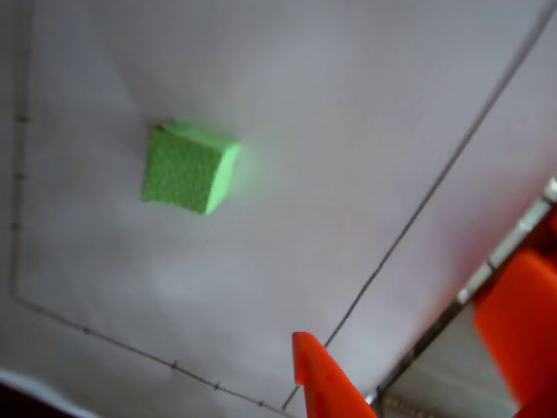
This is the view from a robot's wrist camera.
Q: Please tell me the depth of the point at 70,110 as seen from the camera.
A: 155 millimeters
Q: Which has the larger distance to the camera, the point at 529,105 or the point at 82,186?
A: The point at 82,186
Q: From where this photo was taken, how far away is the point at 333,249?
A: 172 millimeters
Q: How far does the point at 464,51 lie from the point of view of this shot?
A: 127 millimeters
Q: For this image, determine the depth of the point at 101,49.
A: 142 millimeters
Q: If I'm looking through this camera, how far away is the point at 202,246?
A: 181 millimeters
